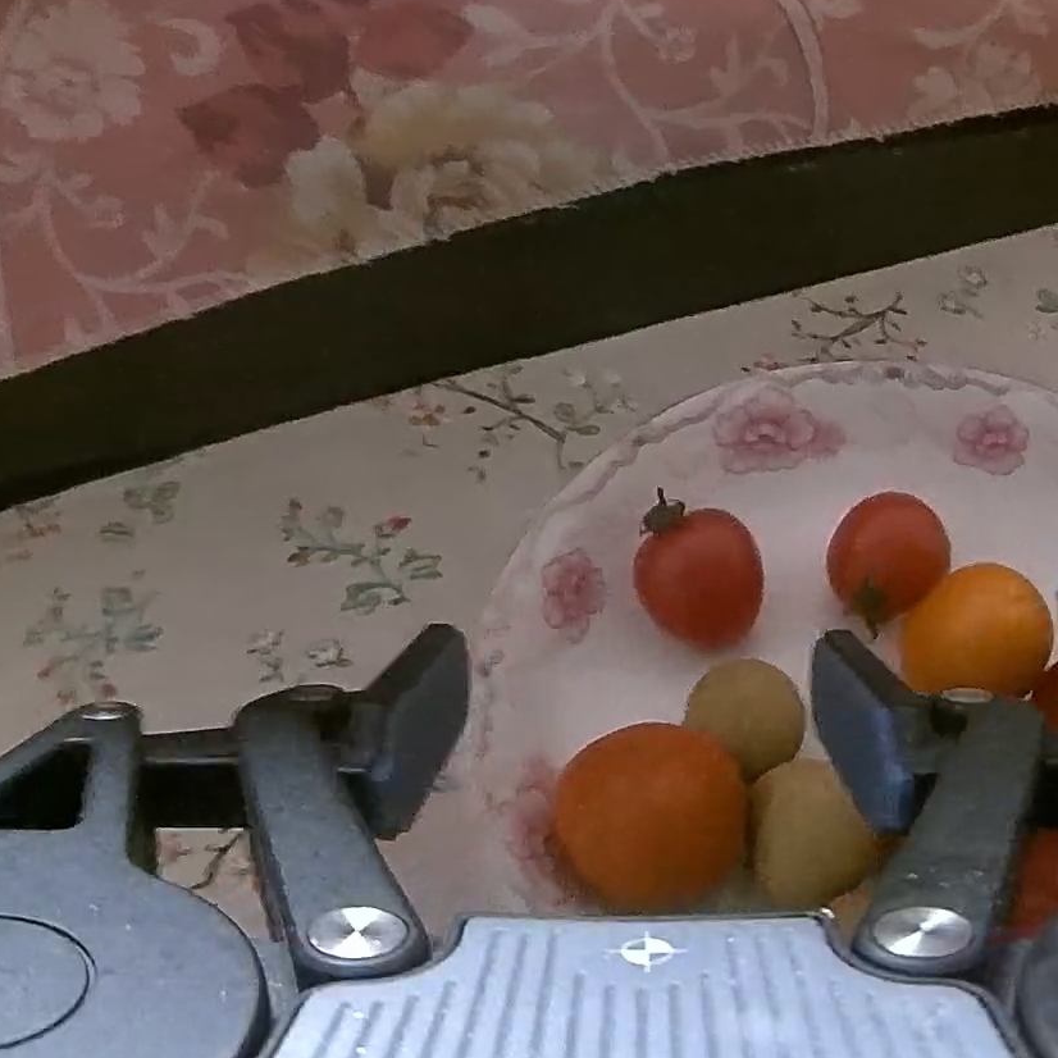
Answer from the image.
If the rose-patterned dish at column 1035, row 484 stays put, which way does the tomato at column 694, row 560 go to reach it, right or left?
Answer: right
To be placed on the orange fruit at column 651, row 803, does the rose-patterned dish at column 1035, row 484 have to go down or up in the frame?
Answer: down
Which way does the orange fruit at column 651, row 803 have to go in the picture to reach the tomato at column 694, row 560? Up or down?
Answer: up
